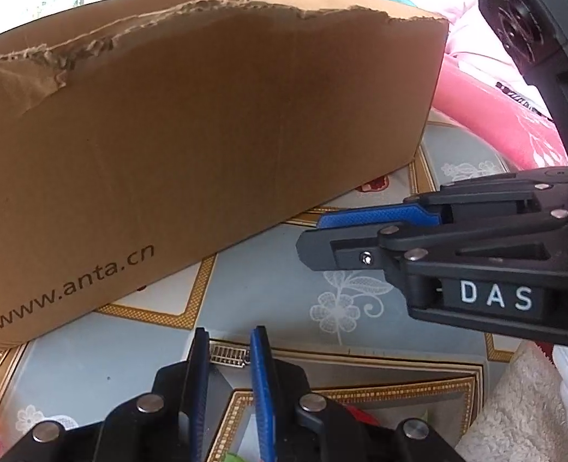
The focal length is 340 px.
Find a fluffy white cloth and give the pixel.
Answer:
[535,444]

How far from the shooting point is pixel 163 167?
10.9 centimetres

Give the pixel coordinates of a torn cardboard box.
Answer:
[136, 165]

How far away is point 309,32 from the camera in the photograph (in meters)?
0.111

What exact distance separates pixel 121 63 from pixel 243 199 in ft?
0.268

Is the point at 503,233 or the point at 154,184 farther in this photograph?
the point at 154,184

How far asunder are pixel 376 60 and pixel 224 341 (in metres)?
0.147

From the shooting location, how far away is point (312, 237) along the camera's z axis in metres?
0.146

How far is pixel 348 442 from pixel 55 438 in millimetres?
67

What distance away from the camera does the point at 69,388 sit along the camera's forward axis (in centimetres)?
10.0

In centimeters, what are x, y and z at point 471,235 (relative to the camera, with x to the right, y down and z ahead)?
(5.4, 0.0, 8.5)

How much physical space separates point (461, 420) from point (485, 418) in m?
0.014

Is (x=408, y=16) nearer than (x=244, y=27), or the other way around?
(x=244, y=27)

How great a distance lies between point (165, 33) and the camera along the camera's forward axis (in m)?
0.079

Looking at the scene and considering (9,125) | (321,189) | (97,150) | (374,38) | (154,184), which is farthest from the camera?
(321,189)

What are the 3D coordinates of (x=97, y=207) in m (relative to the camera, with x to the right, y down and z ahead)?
(-0.062, -0.009, 0.100)

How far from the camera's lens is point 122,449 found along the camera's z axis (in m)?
0.053

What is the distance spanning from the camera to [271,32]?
0.101m

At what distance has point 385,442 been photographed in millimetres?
68
